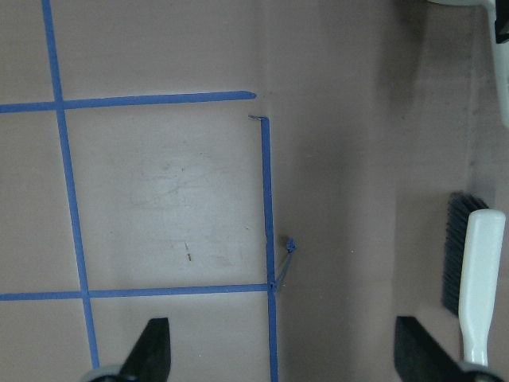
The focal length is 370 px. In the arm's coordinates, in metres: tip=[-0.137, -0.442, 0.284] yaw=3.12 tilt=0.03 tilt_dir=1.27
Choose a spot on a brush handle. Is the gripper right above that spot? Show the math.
Brush handle: at (485, 228)
Where the gripper would land: (270, 206)
Offset right in the image: about 0.229 m
Offset up in the image: about -0.020 m
Image right, in the arm's axes = (cos(yaw), sin(yaw)) = (cos(3.12), sin(3.12)) = (-1.000, 0.022)
Image up, in the arm's axes = (-sin(yaw), cos(yaw)) = (-0.022, -1.000)
Move = offset right * image right + offset up * image up = 0.229 * (-1.000, 0.022) + (-0.020) * (-0.022, -1.000) = (-0.229, 0.025) m
Target = tip + move = (-0.137, -0.442) + (-0.229, 0.025) = (-0.366, -0.417) m
Length of the move = sqrt((-0.229)^2 + 0.025^2) = 0.230 m
Lined up (within 0.02 m)? 0.230 >= 0.02, so no
